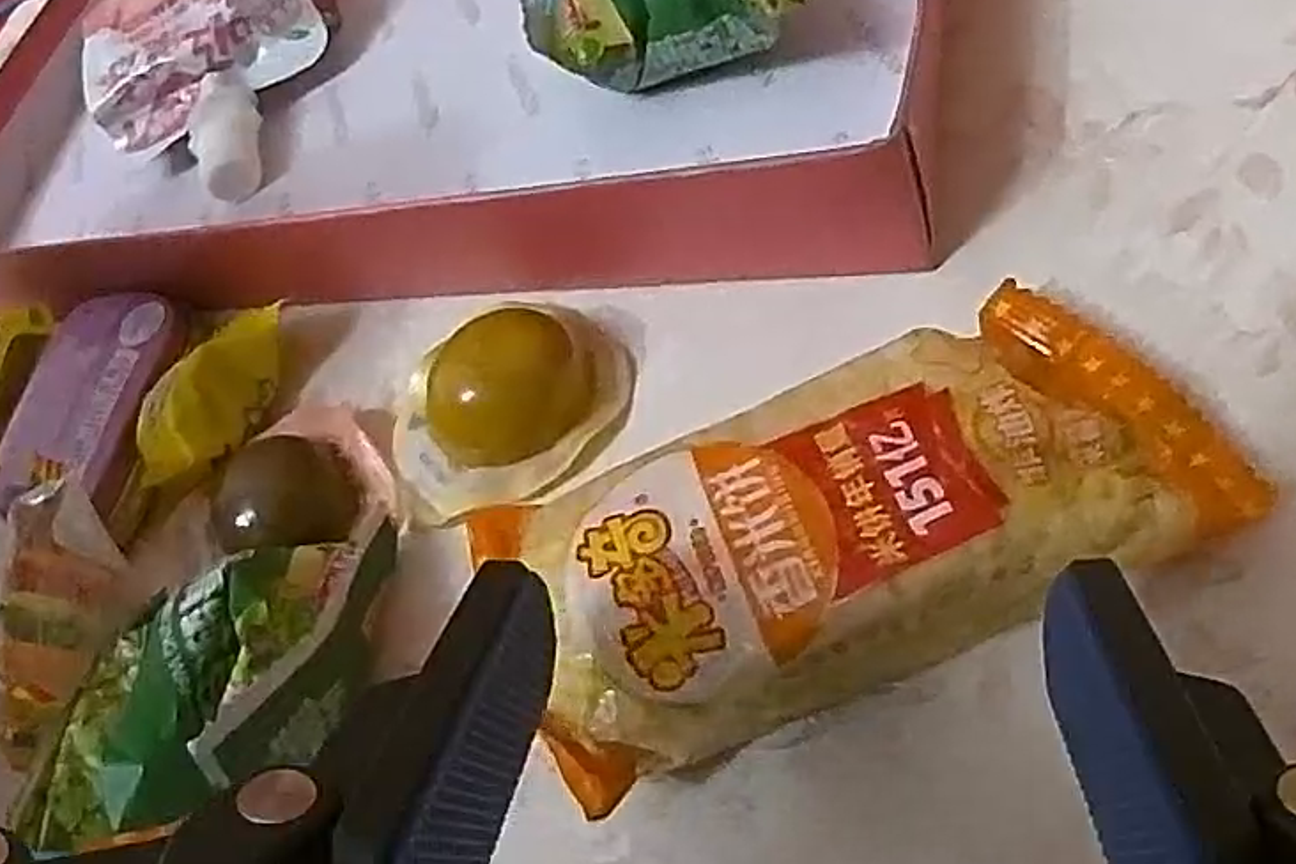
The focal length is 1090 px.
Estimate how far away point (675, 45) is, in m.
0.202
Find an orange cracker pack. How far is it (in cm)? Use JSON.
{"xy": [886, 516], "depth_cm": 13.4}
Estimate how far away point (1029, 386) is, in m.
0.147
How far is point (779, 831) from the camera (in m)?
0.132
